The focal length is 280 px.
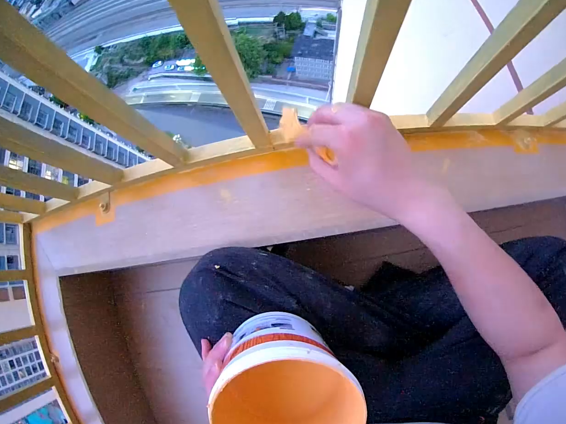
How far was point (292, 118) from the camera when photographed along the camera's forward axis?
33.5 centimetres

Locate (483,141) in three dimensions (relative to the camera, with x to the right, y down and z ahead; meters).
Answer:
(0.303, -0.117, 0.348)

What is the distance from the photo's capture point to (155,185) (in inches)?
15.91

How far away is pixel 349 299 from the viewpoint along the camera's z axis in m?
0.376

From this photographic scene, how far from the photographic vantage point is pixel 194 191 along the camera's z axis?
39.9 cm

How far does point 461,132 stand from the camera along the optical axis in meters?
0.349

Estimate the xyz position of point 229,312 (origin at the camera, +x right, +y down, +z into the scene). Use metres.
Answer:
(-0.061, 0.106, 0.287)

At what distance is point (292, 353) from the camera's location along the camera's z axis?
6.79 inches

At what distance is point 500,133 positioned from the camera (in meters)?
0.342

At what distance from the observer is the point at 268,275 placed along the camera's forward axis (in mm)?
320

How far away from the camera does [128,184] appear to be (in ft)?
1.328
